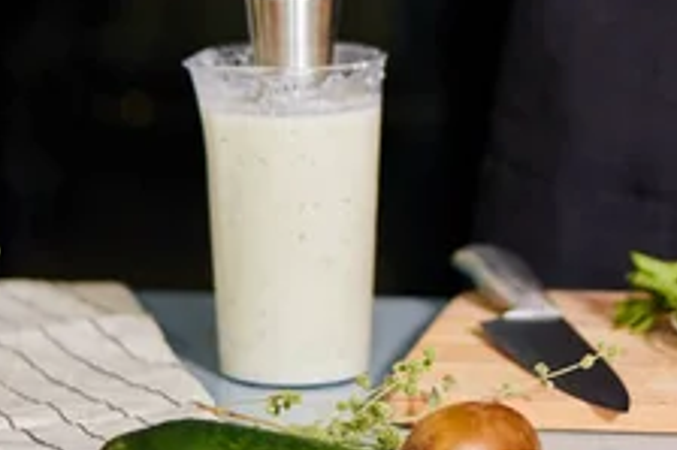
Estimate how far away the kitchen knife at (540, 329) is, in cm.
131.9
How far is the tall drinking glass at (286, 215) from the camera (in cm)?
127.6
